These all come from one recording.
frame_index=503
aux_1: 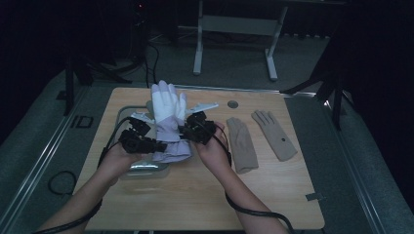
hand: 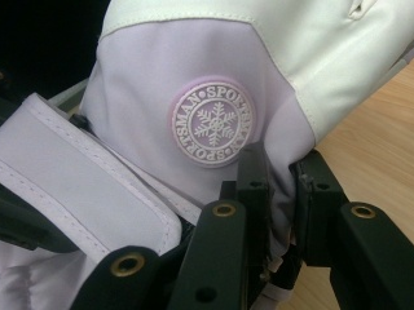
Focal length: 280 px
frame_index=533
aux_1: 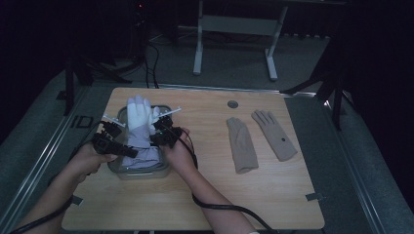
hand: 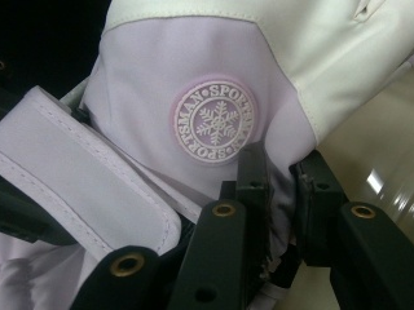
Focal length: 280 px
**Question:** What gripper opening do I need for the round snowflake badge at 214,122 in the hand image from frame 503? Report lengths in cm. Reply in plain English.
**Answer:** 2.8 cm or so.

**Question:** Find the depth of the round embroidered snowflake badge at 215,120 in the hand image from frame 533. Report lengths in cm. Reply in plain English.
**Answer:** 8.7 cm or so.

